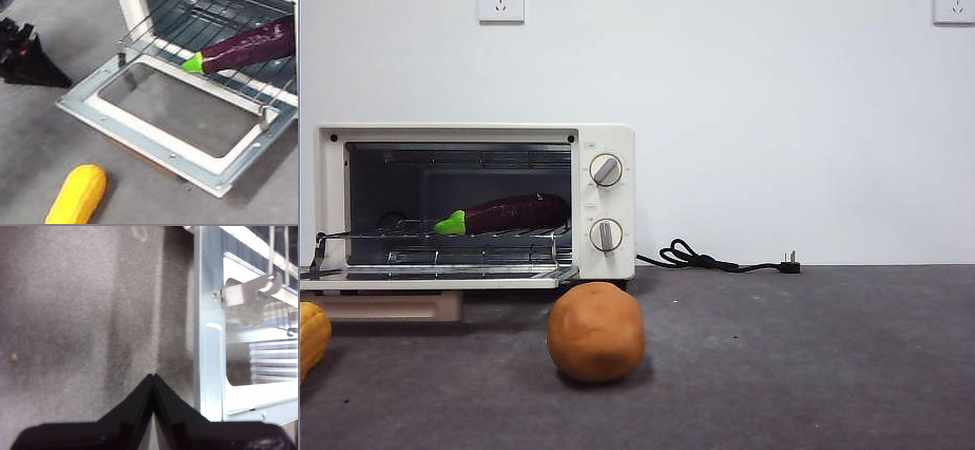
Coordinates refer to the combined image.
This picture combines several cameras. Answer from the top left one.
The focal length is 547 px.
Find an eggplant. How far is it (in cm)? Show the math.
Pixel: (246, 46)
Endpoints: (236, 35), (246, 65)
Size in the image = sqrt((246 - 236)^2 + (65 - 35)^2) = 32 px
Physical size ≈ 3.7 cm
Distance from the camera = focal length * physical size / size in the image = 547 * 3.7 / 32 = 63.2 cm
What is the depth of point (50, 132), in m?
0.77
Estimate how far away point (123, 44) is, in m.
0.85
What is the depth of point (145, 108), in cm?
77.2
